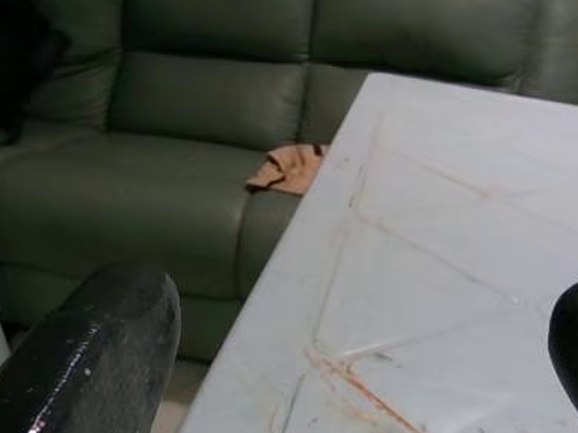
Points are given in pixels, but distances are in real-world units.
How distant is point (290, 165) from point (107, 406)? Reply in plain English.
Estimated: 112.0 cm.
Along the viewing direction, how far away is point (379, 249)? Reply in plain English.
About 34.7 cm.
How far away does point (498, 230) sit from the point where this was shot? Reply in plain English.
38.8 cm, roughly.
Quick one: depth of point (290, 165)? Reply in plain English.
Estimated at 118.6 cm.
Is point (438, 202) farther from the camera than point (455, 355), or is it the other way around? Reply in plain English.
Point (438, 202).
